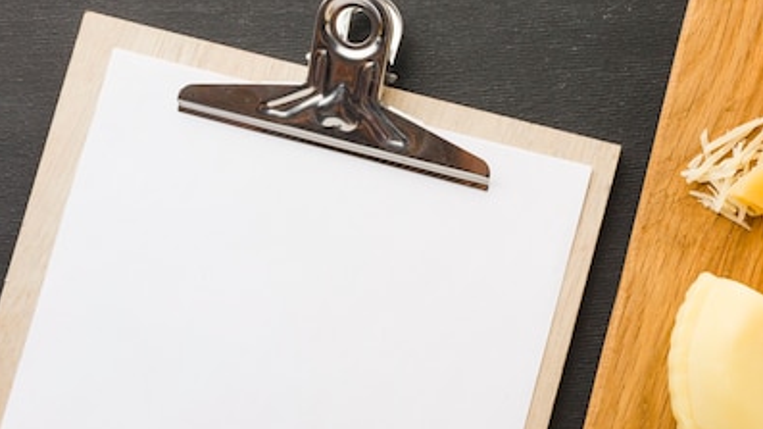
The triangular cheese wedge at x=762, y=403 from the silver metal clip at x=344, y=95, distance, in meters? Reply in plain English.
The actual distance between the triangular cheese wedge at x=762, y=403 and the silver metal clip at x=344, y=95 is close to 0.186 m.
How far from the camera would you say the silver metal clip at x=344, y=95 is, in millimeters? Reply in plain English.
The silver metal clip at x=344, y=95 sits 586 mm from the camera.
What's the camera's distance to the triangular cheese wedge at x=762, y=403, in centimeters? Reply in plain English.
The estimated depth of the triangular cheese wedge at x=762, y=403 from the camera is 51.3 cm.
